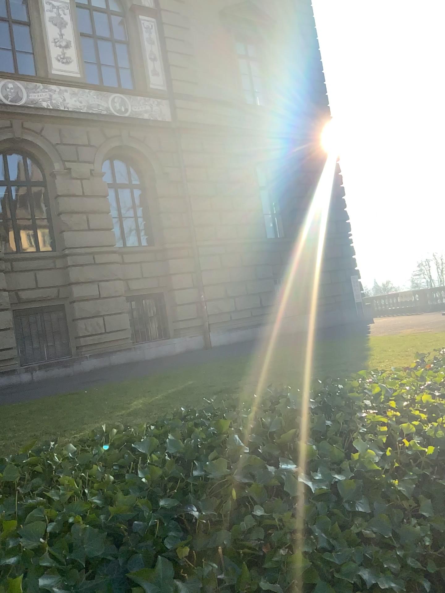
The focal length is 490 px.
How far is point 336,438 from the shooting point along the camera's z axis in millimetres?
1266

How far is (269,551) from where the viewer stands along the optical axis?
892 millimetres

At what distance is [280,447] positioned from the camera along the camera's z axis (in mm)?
1247

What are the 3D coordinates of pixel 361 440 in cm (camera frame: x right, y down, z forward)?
(36, 39, 127)

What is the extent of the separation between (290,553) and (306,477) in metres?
0.21

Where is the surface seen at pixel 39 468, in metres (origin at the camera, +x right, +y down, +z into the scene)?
(-0.47, 0.46, 1.28)

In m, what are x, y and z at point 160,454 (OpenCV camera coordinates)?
(-0.15, 0.39, 1.18)

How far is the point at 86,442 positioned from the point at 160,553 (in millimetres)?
586

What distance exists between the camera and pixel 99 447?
1331mm

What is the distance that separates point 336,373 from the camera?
74.3 inches

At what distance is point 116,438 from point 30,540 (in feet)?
1.93

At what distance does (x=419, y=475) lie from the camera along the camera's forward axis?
1.16 m

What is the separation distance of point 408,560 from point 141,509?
530 millimetres

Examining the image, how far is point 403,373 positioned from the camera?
1840 mm

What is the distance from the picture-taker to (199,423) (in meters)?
1.42

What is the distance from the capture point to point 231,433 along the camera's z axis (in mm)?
1266
